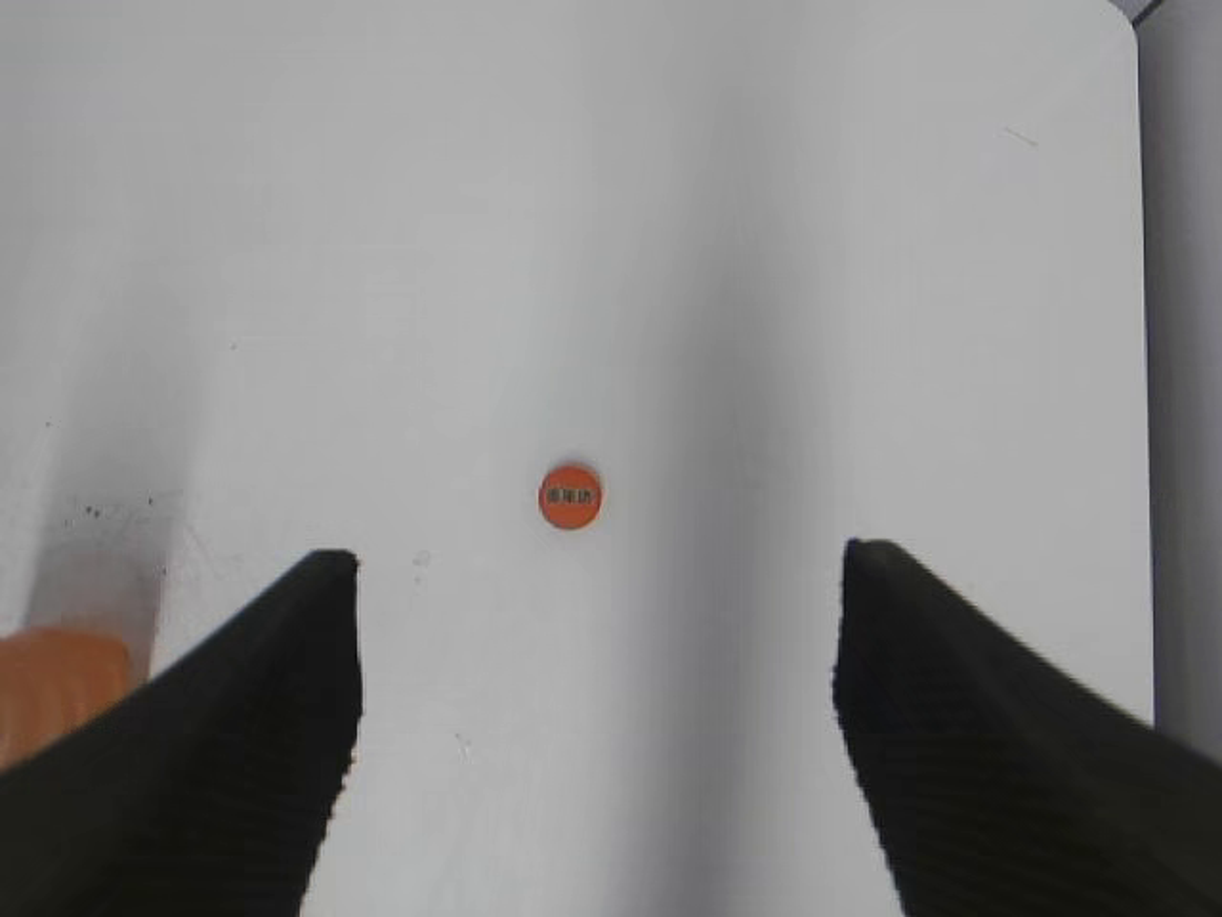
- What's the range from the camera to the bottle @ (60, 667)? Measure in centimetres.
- roughly 37.3 cm
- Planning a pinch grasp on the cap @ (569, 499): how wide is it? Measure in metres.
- roughly 0.029 m
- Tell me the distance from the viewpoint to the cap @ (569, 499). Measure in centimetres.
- roughly 43.3 cm
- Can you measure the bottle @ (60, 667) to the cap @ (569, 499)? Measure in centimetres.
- roughly 21.6 cm
